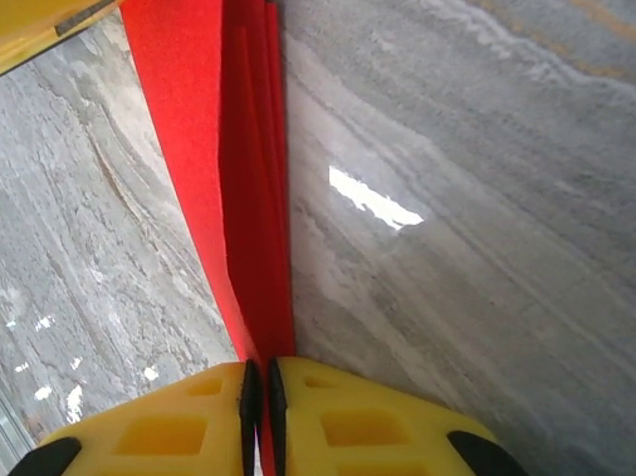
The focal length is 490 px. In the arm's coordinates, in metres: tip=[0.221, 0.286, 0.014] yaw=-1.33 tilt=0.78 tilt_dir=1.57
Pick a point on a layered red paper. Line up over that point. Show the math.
Layered red paper: pixel (201, 27)
Where the gripper would land: (263, 382)
Gap right in the image: about -0.009 m
Gap up in the image: about 0.065 m
Image right, in the arm's axes = (cos(yaw), sin(yaw)) = (cos(-1.33), sin(-1.33)) = (0.238, -0.971)
Image up, in the arm's axes = (-sin(yaw), cos(yaw)) = (0.971, 0.238)
Move = gap right * image right + gap up * image up = -0.009 * (0.238, -0.971) + 0.065 * (0.971, 0.238) = (0.061, 0.024) m
Goal = tip + move = (0.221, 0.286) + (0.061, 0.024) = (0.282, 0.310) m
Distance to move = sqrt(0.061^2 + 0.024^2) = 0.066 m
Lined up already (within 0.02 m)? 0.066 >= 0.02, so no
